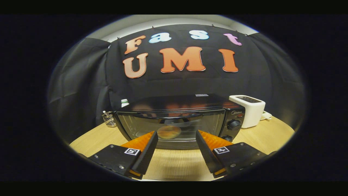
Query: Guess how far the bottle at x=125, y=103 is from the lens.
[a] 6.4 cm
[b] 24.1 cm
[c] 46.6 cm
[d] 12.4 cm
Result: c
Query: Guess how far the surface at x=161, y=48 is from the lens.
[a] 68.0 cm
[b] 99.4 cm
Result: a
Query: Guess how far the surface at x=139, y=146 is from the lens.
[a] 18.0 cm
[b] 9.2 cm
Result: b
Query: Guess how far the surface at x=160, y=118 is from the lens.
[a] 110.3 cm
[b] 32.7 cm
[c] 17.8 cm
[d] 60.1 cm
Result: c
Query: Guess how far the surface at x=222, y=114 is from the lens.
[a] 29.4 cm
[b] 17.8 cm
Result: b
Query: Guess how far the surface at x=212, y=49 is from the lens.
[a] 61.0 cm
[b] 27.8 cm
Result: a
